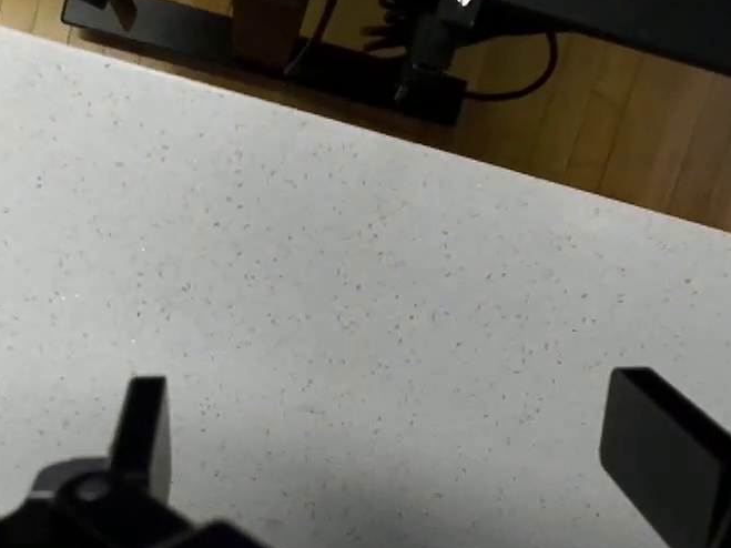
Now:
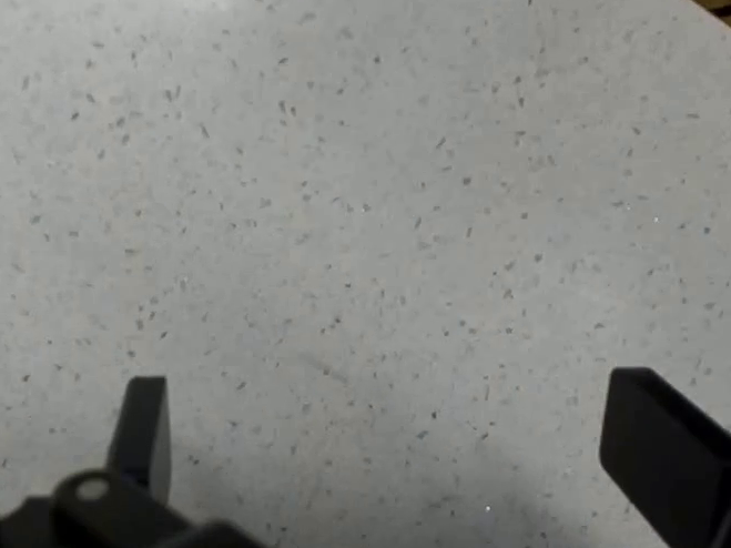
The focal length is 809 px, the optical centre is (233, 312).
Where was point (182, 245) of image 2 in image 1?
[214, 365]
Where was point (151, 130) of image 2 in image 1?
[180, 310]
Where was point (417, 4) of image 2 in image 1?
[303, 203]
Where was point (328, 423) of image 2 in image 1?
[322, 438]
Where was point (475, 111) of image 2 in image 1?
[351, 249]
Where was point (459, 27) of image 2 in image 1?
[329, 207]
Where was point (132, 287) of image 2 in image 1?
[194, 395]
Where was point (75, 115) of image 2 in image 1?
[139, 314]
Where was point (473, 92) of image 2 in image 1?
[347, 239]
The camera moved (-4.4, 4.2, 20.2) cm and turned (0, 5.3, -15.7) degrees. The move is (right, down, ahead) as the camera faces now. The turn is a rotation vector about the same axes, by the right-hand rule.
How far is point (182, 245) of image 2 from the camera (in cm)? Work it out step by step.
Match in image 1: (214, 365)
Lens distortion: small
Corrected for the turn = (214, 365) rotated by (0, -5.3, 15.7) degrees = (126, 348)
Shift in y = 348 - 245 = 103 px
Pixels from centre = 348 - 312 = 36 px
Depth = (focal length × move down - pixels from centre × move ahead) / shift = (809 × 4.2 - 36 × 20.2) / 103 = (3397.8 - 727.2) / 103 = 2670.6 / 103 = 25.9 cm
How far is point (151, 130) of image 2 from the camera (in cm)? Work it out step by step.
Match in image 1: (180, 310)
Lens distortion: small
Corrected for the turn = (180, 310) rotated by (0, -5.3, 15.7) degrees = (108, 285)
Shift in y = 285 - 130 = 155 px
Pixels from centre = 285 - 312 = -27 px
Depth = (focal length × move down - pixels from centre × move ahead) / shift = (809 × 4.2 - (-27) × 20.2) / 155 = (3397.8 - (-545.4)) / 155 = 3943.2 / 155 = 25.4 cm
